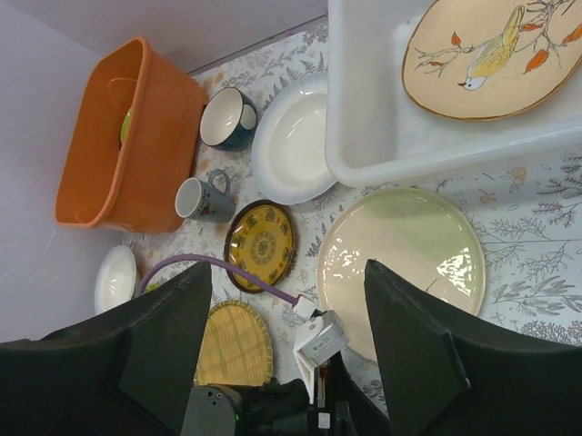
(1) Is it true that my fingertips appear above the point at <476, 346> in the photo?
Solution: yes
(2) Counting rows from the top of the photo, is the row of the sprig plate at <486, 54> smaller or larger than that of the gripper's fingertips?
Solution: smaller
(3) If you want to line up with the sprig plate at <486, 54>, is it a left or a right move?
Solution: right
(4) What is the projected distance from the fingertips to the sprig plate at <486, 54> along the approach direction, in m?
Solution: 0.329 meters
